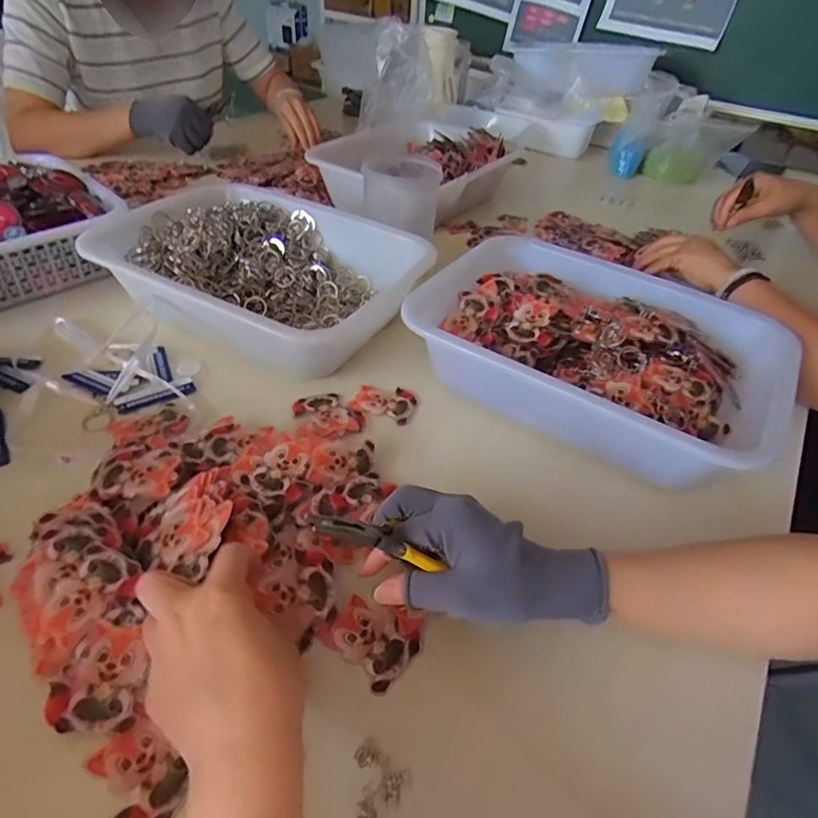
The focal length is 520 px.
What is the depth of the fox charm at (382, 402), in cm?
51.1
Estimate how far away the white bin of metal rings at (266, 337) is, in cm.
58.9
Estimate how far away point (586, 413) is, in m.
0.473
